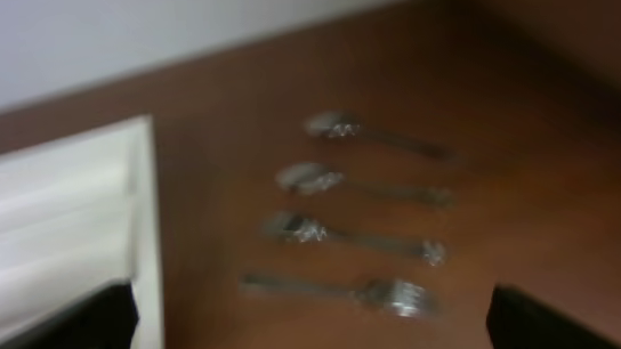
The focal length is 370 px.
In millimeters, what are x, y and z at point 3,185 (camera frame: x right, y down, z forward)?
(-358, 13, 425)

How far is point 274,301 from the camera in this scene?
0.339 meters

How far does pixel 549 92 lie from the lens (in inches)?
18.94

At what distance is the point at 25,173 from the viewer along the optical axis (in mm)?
424

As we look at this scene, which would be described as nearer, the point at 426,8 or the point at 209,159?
the point at 209,159

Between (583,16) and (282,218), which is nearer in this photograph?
(282,218)

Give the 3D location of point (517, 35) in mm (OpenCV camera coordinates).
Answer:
(324, -217, 573)

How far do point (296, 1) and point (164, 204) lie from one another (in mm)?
395

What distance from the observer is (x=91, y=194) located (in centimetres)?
44.5

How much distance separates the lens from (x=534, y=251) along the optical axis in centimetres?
34.6

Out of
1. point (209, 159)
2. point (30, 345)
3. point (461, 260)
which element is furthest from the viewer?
point (209, 159)

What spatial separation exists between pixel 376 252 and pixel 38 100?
0.574 m

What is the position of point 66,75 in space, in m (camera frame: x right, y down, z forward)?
(-0.378, -0.154, 0.564)

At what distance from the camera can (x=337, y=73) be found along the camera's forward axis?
0.552m

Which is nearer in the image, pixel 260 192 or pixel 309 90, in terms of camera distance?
pixel 260 192

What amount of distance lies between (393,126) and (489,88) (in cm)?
15.1

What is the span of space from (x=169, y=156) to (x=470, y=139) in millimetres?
375

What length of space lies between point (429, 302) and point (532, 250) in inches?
4.44

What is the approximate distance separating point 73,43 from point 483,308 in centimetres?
62.5

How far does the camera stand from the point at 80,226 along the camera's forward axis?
0.370 meters

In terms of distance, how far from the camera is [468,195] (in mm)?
392

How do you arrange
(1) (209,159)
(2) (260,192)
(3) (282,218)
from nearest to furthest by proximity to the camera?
(3) (282,218) → (2) (260,192) → (1) (209,159)

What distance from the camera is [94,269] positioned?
0.375m
